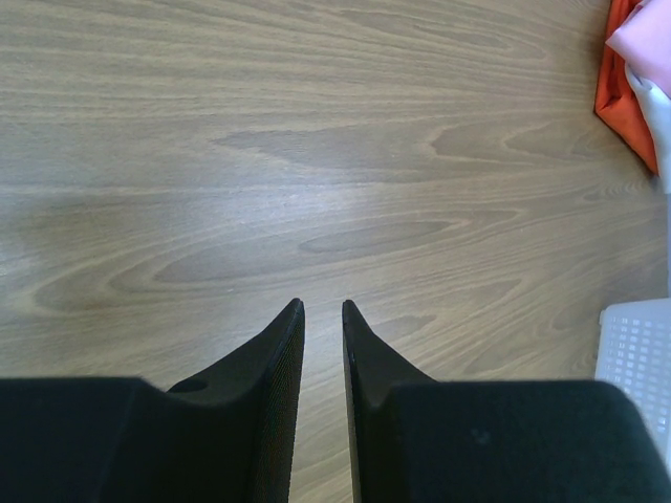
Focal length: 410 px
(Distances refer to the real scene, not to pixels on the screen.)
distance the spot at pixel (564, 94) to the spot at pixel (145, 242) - 48.1 cm
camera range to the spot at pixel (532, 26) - 43.2 cm
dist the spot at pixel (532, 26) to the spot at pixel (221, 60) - 35.4 cm
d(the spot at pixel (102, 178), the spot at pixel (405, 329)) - 24.6 cm
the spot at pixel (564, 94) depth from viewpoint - 47.5 cm
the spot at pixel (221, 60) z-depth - 25.1 cm
